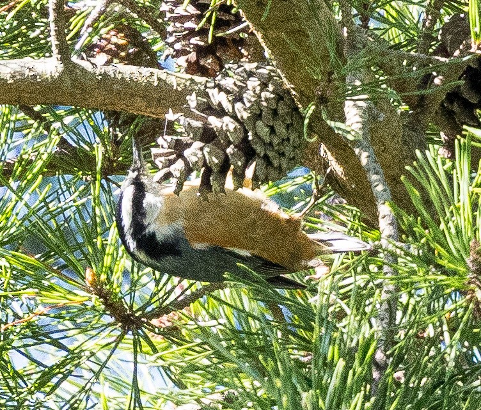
> What's the real length of the bird, longest dimension?
Options: 6.9 cm | 10.3 cm
10.3 cm
> need width of the bird
Options: 5.8 cm | 3.8 cm
3.8 cm
> What's the depth of the bird in this frame?
Options: 96.7 cm | 44.2 cm
44.2 cm
